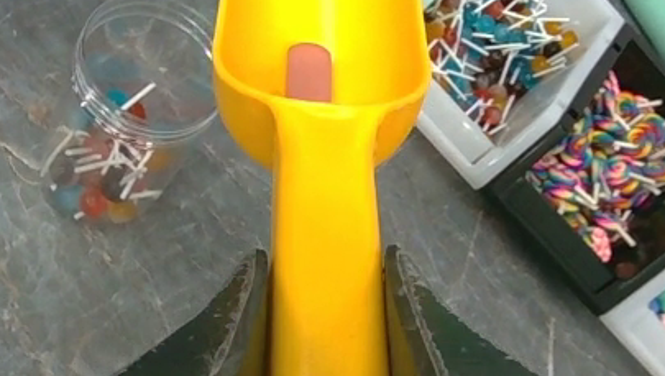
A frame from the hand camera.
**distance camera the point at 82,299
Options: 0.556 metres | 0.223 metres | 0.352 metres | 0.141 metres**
0.352 metres

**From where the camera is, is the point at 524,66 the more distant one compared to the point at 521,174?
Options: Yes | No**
Yes

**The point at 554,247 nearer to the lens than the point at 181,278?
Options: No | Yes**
No

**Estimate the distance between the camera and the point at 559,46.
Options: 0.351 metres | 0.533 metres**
0.533 metres

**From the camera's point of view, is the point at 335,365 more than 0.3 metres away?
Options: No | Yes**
No

